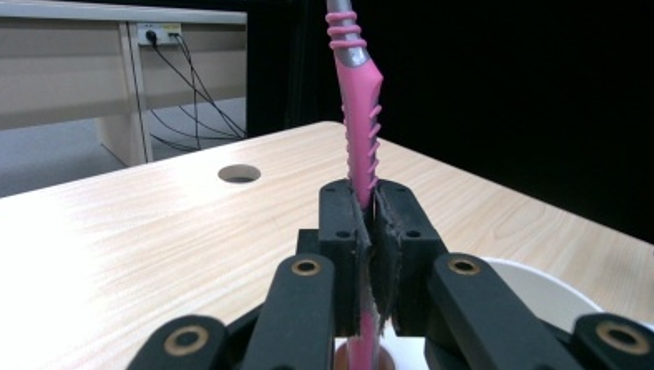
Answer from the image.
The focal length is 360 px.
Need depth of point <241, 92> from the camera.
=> Maybe 6.5 feet.
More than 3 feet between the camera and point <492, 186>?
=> nope
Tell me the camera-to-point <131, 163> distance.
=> The depth is 6.0 feet.
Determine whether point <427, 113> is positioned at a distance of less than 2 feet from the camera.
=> nope
